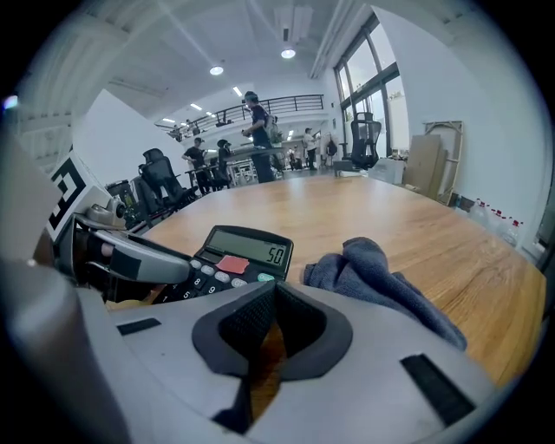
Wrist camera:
**So how far away from us is the surface at x=221, y=174 in this picture? Report lengths in centimetres. Leave out the unit.**
230

**How far away from the viewer does the surface at x=344, y=166 sit? Report lengths in centimetres. Leave out the unit.**
67

**So how far away from us is the surface at x=260, y=222 in this picture? Report lengths in centimetres. Leave out the unit.**
30

**What's the camera's distance to the surface at x=369, y=159? Report lengths in centimetres. Leave out the unit.**
164

